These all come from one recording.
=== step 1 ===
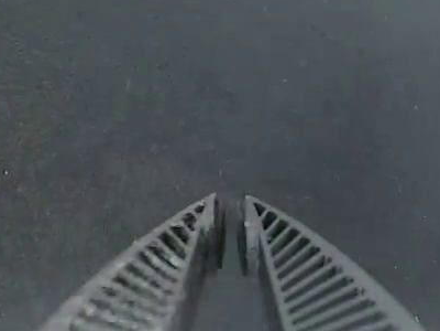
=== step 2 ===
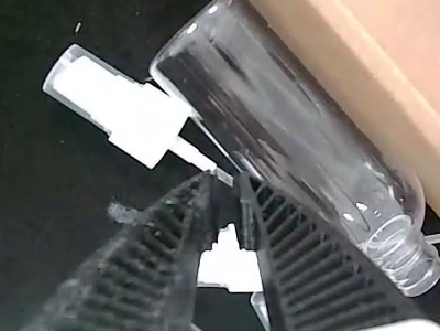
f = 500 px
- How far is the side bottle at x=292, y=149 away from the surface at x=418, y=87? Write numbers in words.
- six centimetres
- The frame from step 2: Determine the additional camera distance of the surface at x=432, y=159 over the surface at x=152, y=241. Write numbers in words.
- three centimetres
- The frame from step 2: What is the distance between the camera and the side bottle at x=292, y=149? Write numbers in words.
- sixteen centimetres
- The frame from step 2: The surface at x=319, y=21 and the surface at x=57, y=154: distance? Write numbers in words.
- ten centimetres
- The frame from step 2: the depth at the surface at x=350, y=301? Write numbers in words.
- nine centimetres
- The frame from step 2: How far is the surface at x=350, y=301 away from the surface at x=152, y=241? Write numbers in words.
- four centimetres
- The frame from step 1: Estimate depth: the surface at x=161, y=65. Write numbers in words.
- thirty-one centimetres
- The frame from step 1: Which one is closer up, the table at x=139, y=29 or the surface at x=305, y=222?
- the surface at x=305, y=222
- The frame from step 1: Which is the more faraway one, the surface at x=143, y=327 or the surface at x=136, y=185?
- the surface at x=136, y=185
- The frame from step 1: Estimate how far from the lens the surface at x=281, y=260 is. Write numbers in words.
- eleven centimetres
